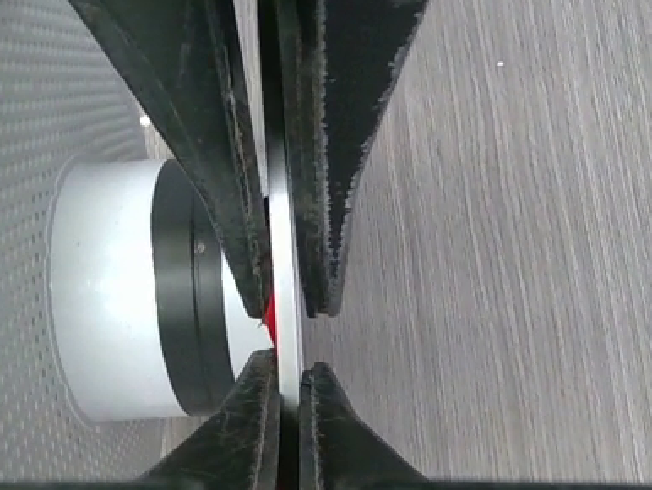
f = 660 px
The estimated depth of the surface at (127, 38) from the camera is 8.4 cm.
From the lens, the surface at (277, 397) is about 11.3 cm away.
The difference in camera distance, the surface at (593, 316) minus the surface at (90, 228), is 17.2 cm.
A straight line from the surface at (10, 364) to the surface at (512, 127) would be 28.5 cm long.
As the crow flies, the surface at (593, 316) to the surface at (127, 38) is 30.3 cm.
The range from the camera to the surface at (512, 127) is 35.4 cm.
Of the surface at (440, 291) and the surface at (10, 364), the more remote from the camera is the surface at (440, 291).
